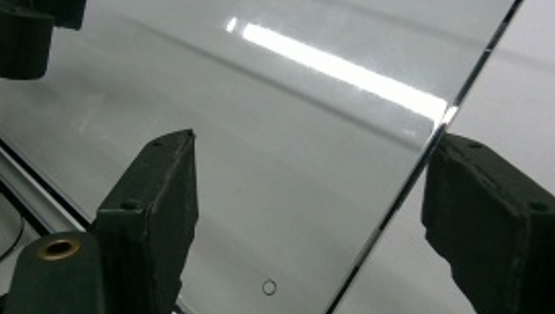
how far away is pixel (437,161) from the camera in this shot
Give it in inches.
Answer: Close to 3.7 in.
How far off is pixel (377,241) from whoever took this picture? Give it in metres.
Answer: About 0.149 m.
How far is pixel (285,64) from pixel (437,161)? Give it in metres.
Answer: Close to 0.133 m.
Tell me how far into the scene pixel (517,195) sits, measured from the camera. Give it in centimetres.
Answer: 7.3 cm from the camera.
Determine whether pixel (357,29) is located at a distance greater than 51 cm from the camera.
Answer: no
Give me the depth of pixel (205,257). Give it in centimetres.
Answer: Somewhere near 15.4 cm.
